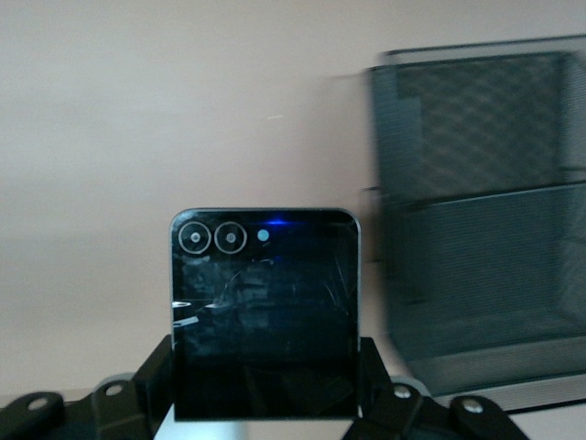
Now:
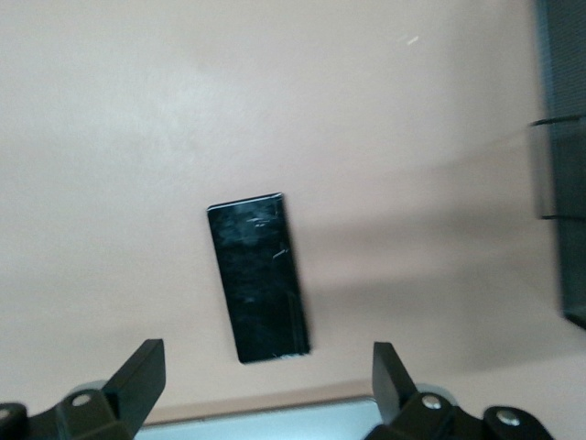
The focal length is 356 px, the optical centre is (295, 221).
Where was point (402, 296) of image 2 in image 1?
hidden
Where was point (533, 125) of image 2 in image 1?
[367, 189]
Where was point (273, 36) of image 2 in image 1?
[159, 101]
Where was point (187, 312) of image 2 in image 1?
[82, 318]
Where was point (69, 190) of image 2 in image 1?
out of view
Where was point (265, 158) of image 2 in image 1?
[150, 198]
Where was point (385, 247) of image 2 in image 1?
hidden
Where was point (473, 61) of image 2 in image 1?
[321, 134]
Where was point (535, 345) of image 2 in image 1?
hidden
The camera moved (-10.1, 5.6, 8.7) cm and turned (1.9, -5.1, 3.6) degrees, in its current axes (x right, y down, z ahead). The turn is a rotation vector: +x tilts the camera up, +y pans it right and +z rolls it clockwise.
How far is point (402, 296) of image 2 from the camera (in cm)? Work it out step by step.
In image 1: hidden, so can't triangulate
Depth ≈ 34.7 cm
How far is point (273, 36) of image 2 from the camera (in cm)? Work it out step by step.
In image 1: (159, 101)
Lens distortion: small
With the camera's turn undone = (159, 101) rotated by (-1.9, 5.1, -3.6) degrees = (189, 125)
Disparity in y = 125 − 36 = 89 px
Pixels from centre = 125 − 221 = -96 px
Depth = (focal length × move down − pixels from centre × move ahead) / disparity = (356 × 5.6 − (-96) × 8.7) / 89 = (1993.6 − (-835.2)) / 89 = 2828.8 / 89 = 31.8 cm
